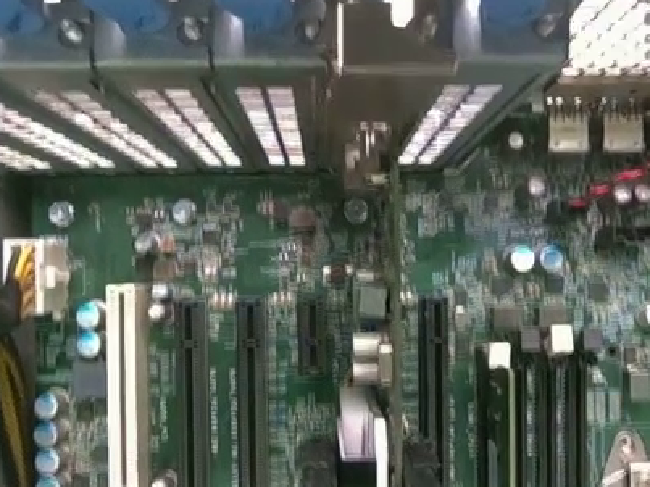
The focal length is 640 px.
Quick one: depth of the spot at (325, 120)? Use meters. 0.148 meters
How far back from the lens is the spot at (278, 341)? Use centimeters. 21.6 centimeters
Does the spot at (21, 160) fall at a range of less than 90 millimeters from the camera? no
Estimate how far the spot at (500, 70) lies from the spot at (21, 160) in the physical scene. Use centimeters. 14.5 centimeters
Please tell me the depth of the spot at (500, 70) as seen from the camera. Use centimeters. 11.6 centimeters
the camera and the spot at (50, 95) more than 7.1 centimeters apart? yes
